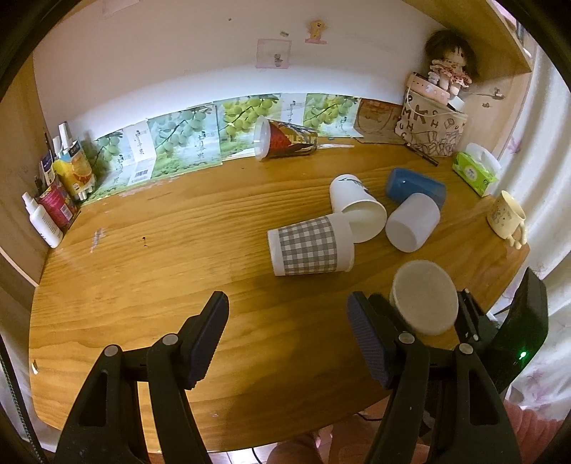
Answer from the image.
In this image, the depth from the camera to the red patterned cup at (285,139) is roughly 14.3 in.
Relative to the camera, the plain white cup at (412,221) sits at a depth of 10.1 in.
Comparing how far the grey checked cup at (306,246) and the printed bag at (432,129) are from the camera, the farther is the printed bag.
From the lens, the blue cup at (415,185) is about 12.1 in away.
